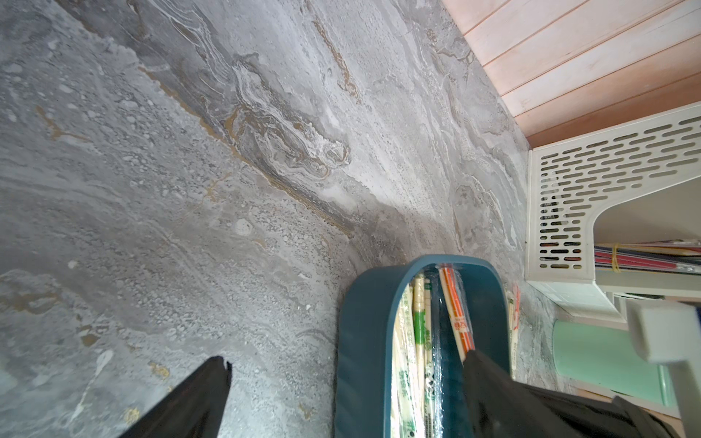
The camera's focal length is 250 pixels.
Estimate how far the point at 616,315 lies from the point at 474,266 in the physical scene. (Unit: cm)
My estimate is 52.9 cm.
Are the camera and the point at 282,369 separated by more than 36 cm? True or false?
False
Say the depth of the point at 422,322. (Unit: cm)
21.3 cm, roughly.
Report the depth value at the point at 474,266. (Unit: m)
That's 0.198 m.
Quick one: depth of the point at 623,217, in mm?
Its depth is about 370 mm.
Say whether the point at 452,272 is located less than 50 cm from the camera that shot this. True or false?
True
